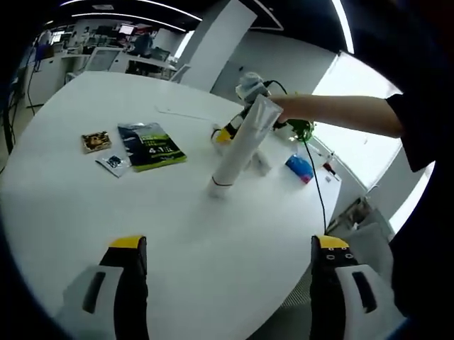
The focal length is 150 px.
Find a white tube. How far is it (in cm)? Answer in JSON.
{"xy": [264, 113], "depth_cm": 18.7}
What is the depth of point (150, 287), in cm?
10.7
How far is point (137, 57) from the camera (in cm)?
158.7
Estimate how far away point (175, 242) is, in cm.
16.9
